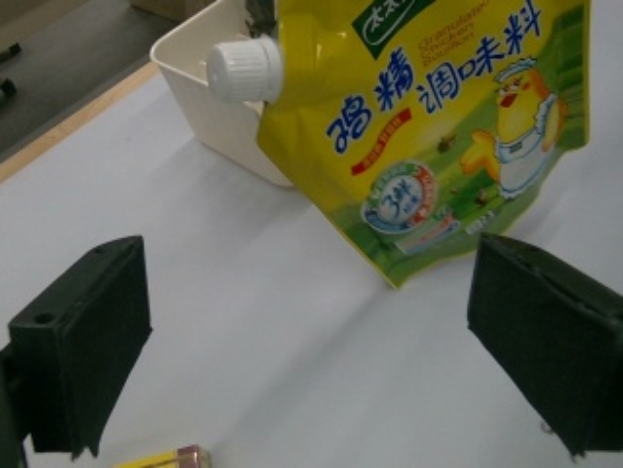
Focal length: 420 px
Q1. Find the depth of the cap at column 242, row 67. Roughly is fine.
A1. 5 inches

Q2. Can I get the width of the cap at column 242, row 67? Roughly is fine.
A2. 1 inch

